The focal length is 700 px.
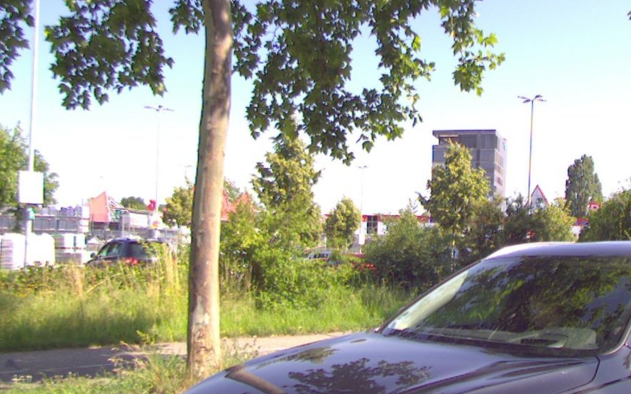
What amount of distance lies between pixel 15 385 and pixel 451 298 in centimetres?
512

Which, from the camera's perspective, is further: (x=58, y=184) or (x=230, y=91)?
(x=58, y=184)

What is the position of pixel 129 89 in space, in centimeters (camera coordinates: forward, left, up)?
(841, 205, 115)

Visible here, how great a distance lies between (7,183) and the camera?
31.2 meters

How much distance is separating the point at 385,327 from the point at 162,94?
211 inches

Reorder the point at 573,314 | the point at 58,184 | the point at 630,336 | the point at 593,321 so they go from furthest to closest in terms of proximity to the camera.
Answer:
the point at 58,184
the point at 573,314
the point at 593,321
the point at 630,336

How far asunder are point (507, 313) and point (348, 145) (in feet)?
16.3

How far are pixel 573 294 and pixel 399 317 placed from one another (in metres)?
1.16

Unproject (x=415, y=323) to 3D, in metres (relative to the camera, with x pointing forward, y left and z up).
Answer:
(3.99, -0.58, -0.70)

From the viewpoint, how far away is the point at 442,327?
3.91 meters

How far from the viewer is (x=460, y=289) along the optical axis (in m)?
4.08

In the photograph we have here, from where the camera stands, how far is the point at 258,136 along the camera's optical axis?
10566 millimetres

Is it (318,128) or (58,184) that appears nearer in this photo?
(318,128)

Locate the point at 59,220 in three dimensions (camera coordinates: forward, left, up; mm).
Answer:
(69293, 23482, -2254)

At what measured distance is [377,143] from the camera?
927cm

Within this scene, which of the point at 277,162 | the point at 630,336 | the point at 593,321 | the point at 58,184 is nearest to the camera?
the point at 630,336

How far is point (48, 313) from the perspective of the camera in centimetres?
1246

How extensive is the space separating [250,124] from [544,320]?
669 cm

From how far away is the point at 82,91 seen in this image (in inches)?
373

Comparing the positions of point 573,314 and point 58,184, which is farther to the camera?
point 58,184

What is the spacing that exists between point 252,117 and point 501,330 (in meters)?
6.52

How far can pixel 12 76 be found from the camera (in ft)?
26.7

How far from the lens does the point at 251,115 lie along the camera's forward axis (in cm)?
1031
